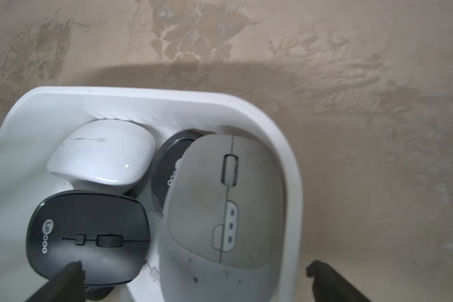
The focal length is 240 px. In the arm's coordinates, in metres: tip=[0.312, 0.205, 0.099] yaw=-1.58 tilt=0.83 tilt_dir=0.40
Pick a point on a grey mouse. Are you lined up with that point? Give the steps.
Grey mouse: at (222, 226)
Going straight down, the gripper lands at: (214, 270)
Error right in the picture: about 0.004 m
Error up in the picture: about 0.018 m
Picture right, in the arm's axes = (cos(yaw), sin(yaw)) = (cos(-1.58), sin(-1.58)) = (-0.009, -1.000)
Picture up, in the arm's axes = (-sin(yaw), cos(yaw)) = (1.000, -0.009)
Move = error right * picture right + error up * picture up = 0.004 * (-0.009, -1.000) + 0.018 * (1.000, -0.009) = (0.018, -0.004) m
New position = tip + move = (0.312, 0.205) + (0.018, -0.004) = (0.330, 0.201) m
Length of the move = sqrt(0.018^2 + (-0.004)^2) = 0.018 m
Lined up (within 0.02 m)? 0.018 < 0.02, so yes
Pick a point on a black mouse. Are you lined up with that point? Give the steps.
Black mouse: at (86, 234)
Going straight down, the gripper lands at: (214, 270)
Error right in the picture: about -0.092 m
Error up in the picture: about 0.011 m
Picture right, in the arm's axes = (cos(yaw), sin(yaw)) = (cos(-1.58), sin(-1.58)) = (-0.009, -1.000)
Picture up, in the arm's axes = (-sin(yaw), cos(yaw)) = (1.000, -0.009)
Move = error right * picture right + error up * picture up = -0.092 * (-0.009, -1.000) + 0.011 * (1.000, -0.009) = (0.012, 0.092) m
New position = tip + move = (0.312, 0.205) + (0.012, 0.092) = (0.324, 0.297) m
Length of the move = sqrt(0.012^2 + 0.092^2) = 0.093 m
Lined up (within 0.02 m)? 0.093 >= 0.02, so no
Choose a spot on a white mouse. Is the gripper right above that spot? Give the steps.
White mouse: at (100, 153)
Going straight down, the gripper lands at: (214, 270)
Error right in the picture: about -0.103 m
Error up in the picture: about 0.067 m
Picture right, in the arm's axes = (cos(yaw), sin(yaw)) = (cos(-1.58), sin(-1.58)) = (-0.009, -1.000)
Picture up, in the arm's axes = (-sin(yaw), cos(yaw)) = (1.000, -0.009)
Move = error right * picture right + error up * picture up = -0.103 * (-0.009, -1.000) + 0.067 * (1.000, -0.009) = (0.068, 0.102) m
New position = tip + move = (0.312, 0.205) + (0.068, 0.102) = (0.380, 0.307) m
Length of the move = sqrt(0.068^2 + 0.102^2) = 0.123 m
Lined up (within 0.02 m)? 0.123 >= 0.02, so no
